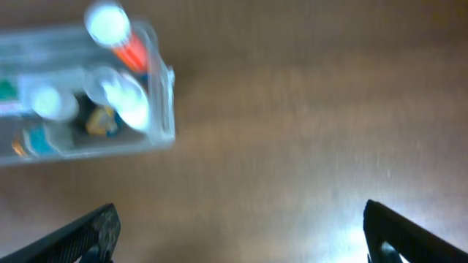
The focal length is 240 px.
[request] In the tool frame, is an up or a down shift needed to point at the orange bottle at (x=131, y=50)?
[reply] up
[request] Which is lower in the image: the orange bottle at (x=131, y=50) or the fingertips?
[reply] The fingertips.
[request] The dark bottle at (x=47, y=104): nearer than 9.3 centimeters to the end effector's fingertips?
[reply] Nope.
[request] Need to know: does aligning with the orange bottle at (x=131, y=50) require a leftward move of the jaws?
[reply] Yep.
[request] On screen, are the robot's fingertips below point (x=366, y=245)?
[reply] Nope.
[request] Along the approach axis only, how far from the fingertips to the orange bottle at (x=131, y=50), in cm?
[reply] 16
